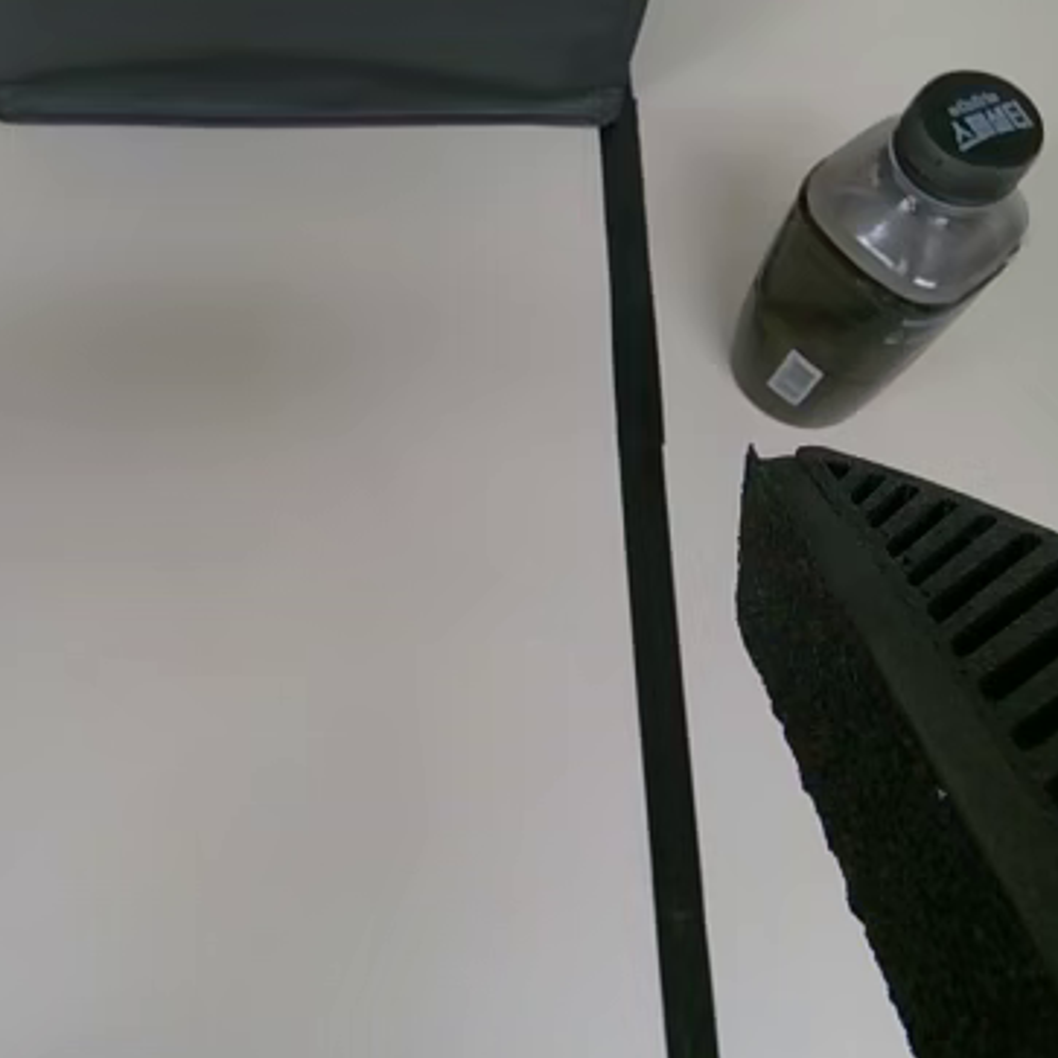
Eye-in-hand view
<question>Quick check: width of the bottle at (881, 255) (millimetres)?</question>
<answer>69 mm</answer>
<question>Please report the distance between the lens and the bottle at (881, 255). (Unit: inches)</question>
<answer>14.5 in</answer>
